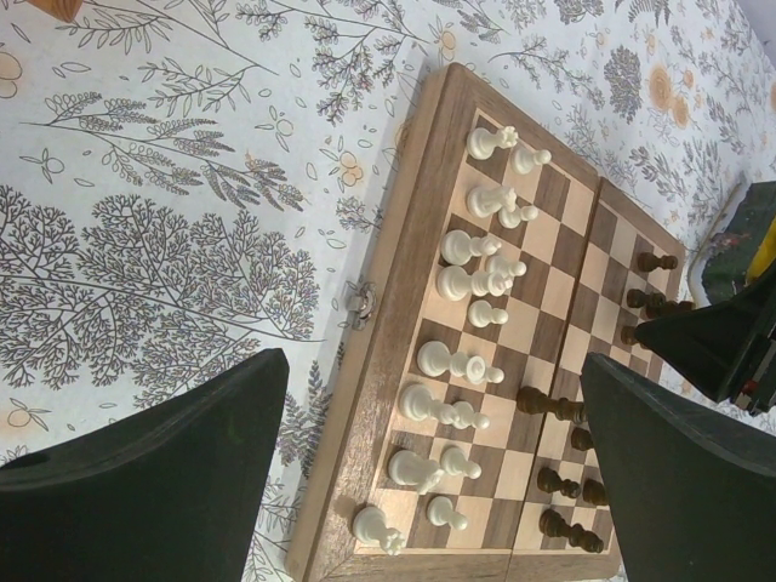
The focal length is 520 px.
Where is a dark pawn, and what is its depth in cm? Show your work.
Pixel: (582, 538)
Opposite edges: (541, 518), (601, 552)
Size in pixels = √((601 − 541)² + (552 − 518)²) = 69 px
Physical size ≈ 4.2 cm
Depth = focal length × physical size ÷ size in pixels = 520 × 4.2 ÷ 69 = 31.7 cm
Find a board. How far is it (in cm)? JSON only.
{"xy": [560, 302], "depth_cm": 35.4}
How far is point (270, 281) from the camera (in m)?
0.254
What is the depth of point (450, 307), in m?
0.294
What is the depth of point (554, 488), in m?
0.350
